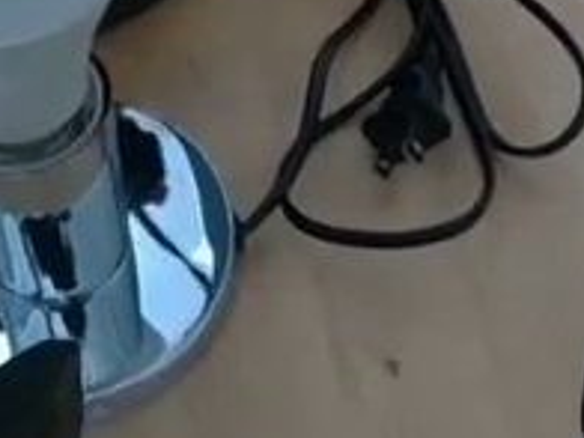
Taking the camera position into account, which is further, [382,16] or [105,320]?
[382,16]

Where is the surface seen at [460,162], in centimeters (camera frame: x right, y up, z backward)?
(5.2, 1.8, -30.7)

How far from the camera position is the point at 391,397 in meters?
0.266

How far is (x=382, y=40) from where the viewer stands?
0.329 m

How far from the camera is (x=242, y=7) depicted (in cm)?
33.2

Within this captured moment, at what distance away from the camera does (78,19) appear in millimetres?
139

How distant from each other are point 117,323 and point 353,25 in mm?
139

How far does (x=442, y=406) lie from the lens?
0.875ft

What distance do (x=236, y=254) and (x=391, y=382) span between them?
0.183 ft

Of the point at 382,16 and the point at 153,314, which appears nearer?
the point at 153,314

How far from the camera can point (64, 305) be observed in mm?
225

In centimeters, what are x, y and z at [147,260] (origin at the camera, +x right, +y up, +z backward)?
(-4.0, -1.1, -26.8)

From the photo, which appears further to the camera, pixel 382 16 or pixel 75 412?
pixel 382 16

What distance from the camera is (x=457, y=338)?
27.8 cm

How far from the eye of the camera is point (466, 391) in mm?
270

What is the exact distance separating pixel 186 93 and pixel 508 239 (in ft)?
0.359

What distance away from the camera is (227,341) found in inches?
10.58

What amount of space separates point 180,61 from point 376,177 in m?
0.075

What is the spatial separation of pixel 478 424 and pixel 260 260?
0.075 m

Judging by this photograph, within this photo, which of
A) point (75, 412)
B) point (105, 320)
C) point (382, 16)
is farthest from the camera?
point (382, 16)

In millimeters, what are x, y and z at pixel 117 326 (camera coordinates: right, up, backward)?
(-44, -27, -244)

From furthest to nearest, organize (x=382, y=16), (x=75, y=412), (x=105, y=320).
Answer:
(x=382, y=16) → (x=105, y=320) → (x=75, y=412)
